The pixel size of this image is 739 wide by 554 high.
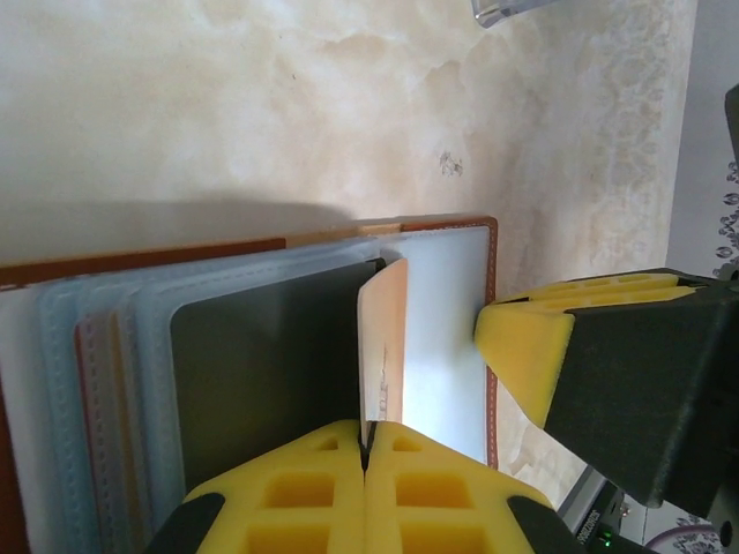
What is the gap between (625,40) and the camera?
0.884 ft

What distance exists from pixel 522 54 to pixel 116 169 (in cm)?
15.8

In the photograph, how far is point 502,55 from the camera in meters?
0.16

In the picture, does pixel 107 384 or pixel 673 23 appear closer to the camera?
pixel 107 384

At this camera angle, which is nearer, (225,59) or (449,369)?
(225,59)

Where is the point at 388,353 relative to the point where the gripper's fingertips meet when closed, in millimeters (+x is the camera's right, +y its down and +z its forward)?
(6, -16, 19)

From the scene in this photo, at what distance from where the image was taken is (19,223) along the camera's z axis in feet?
0.21

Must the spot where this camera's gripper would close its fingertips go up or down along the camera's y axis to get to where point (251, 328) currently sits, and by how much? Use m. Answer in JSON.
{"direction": "up", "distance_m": 0.025}

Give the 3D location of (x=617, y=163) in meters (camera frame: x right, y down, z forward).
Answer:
(0.164, -0.076, 0.290)

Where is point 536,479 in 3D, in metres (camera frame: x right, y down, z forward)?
(0.097, 0.111, 0.251)

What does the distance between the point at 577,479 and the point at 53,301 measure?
0.35 metres

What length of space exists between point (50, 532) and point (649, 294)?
151mm

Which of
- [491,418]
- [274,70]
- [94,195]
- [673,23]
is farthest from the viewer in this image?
[673,23]

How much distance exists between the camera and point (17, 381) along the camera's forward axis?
0.07m

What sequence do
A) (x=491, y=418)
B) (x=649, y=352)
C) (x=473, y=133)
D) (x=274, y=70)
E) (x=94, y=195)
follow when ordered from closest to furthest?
(x=94, y=195) < (x=274, y=70) < (x=649, y=352) < (x=473, y=133) < (x=491, y=418)

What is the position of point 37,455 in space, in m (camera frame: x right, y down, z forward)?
(-0.048, 0.026, 0.066)

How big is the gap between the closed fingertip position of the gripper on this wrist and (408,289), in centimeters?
5.1

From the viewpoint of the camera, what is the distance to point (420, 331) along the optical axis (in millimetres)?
140

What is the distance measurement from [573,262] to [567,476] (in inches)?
5.83

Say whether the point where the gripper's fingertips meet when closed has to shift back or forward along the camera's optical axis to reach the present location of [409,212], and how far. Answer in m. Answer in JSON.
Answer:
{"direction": "forward", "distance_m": 0.038}

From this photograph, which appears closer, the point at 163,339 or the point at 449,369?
the point at 163,339

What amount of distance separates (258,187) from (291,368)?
39 millimetres

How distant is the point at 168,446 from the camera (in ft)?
0.26

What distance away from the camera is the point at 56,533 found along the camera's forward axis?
0.07 meters

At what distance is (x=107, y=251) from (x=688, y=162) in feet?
2.04

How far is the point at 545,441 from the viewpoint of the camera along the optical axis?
0.25m

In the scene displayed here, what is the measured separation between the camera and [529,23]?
0.17 metres
